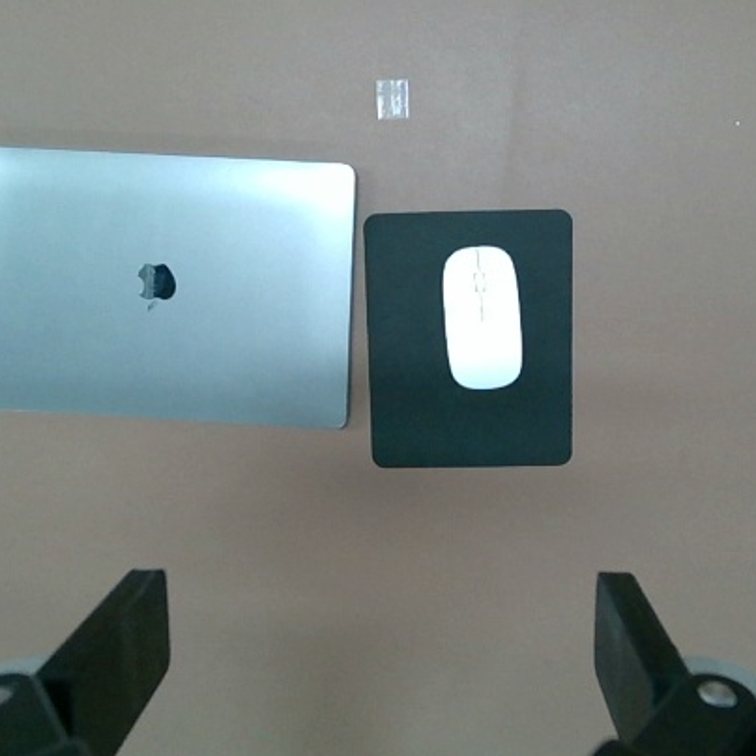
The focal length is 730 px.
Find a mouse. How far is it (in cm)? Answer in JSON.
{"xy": [483, 326], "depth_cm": 57.7}
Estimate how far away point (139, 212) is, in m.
0.56
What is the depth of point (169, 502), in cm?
60.7
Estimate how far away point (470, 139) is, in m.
0.56
